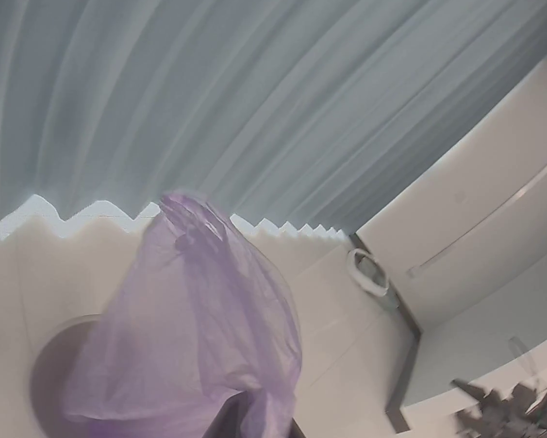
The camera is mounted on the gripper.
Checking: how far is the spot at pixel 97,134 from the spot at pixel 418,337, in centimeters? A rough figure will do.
230

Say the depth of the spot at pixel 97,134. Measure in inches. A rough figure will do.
19

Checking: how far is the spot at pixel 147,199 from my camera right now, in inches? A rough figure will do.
30

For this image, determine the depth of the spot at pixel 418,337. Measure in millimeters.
1730

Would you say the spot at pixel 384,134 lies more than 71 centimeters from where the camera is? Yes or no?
yes

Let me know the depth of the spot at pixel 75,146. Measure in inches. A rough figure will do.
19

